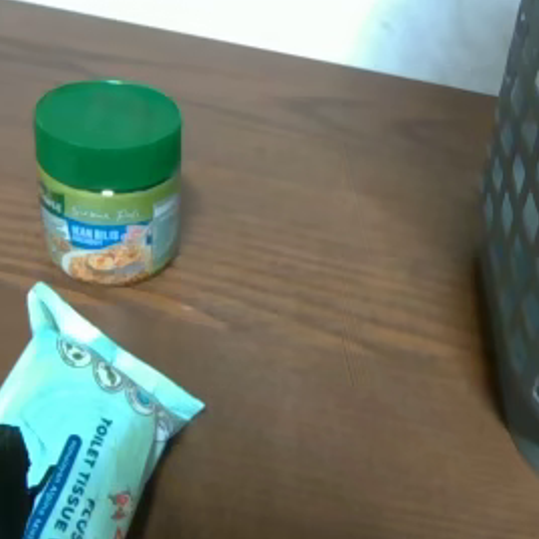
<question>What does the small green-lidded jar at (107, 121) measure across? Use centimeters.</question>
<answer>6.1 centimeters, roughly.</answer>
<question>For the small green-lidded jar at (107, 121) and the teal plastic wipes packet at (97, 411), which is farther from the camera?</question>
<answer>The small green-lidded jar.</answer>
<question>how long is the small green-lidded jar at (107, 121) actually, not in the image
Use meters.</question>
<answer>It comes to about 0.099 meters.</answer>
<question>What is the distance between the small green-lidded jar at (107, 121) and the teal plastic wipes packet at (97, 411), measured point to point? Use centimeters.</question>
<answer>Roughly 13.6 centimeters.</answer>
